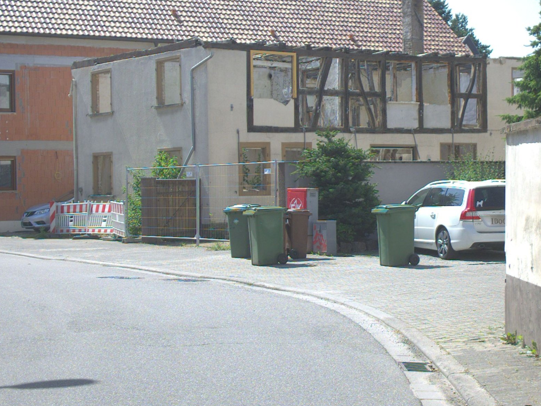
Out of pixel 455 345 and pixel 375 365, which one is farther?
pixel 455 345

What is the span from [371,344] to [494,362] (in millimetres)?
1875

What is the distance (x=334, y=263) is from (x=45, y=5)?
963 inches

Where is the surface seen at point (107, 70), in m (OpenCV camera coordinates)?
(-5.10, -4.10, 37.03)

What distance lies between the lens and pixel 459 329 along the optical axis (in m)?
12.2

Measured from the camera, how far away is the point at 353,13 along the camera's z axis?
1971 inches

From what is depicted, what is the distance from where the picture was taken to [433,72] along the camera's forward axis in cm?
3978

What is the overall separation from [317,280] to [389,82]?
17081 millimetres

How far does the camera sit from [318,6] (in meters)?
49.3

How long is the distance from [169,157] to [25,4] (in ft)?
41.9

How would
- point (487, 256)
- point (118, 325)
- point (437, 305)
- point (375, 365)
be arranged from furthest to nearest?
point (487, 256) > point (437, 305) > point (118, 325) > point (375, 365)

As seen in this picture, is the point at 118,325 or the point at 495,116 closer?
the point at 118,325

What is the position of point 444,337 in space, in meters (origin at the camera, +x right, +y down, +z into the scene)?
(1.73, 1.32, 11.73)

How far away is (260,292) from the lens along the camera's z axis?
671 inches

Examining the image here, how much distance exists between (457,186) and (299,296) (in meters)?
7.56

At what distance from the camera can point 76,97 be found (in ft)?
140

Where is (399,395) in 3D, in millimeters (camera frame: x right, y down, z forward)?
(947, 1403, 8691)

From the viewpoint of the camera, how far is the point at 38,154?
4199 centimetres

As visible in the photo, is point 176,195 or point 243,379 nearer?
point 243,379

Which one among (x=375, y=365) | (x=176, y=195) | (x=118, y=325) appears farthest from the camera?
(x=176, y=195)

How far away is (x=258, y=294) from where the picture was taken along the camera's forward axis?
54.9ft

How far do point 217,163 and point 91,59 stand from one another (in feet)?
41.7

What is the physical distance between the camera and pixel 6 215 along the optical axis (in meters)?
41.5
